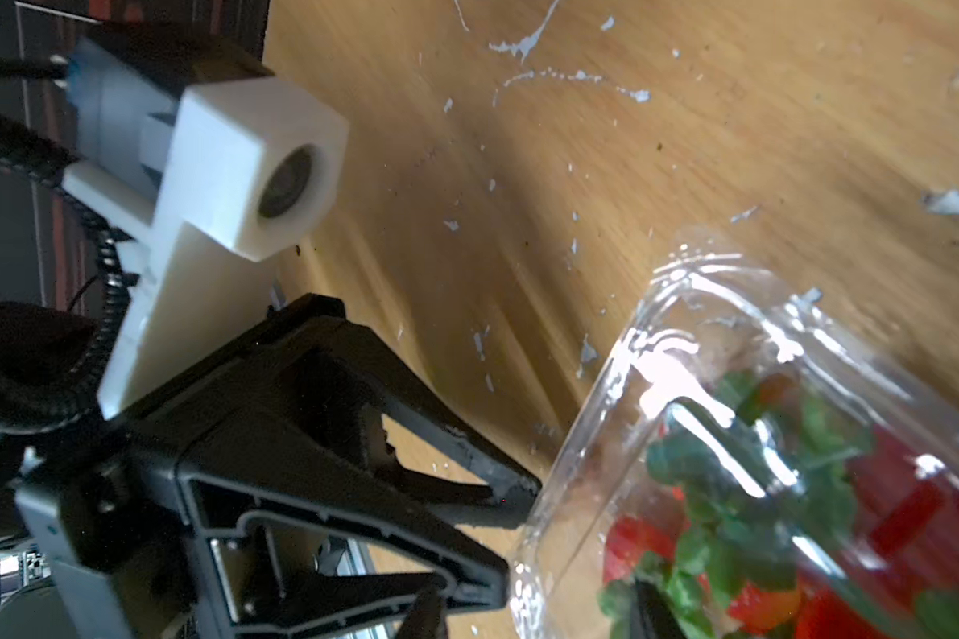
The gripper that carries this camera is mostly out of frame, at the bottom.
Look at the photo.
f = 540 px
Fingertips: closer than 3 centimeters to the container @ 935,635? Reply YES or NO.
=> NO
